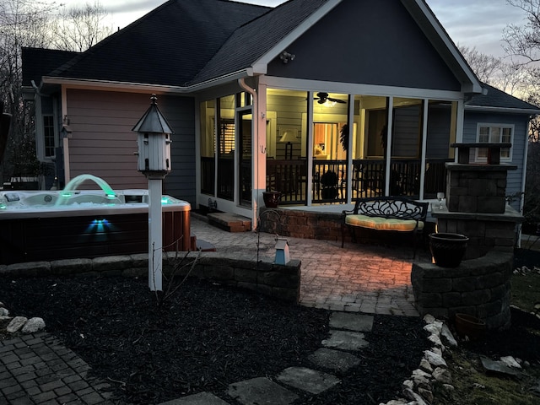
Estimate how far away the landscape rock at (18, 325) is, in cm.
348.2
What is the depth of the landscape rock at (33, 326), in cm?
348.6
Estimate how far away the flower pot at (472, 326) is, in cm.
432.6
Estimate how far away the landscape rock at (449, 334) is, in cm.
412.1
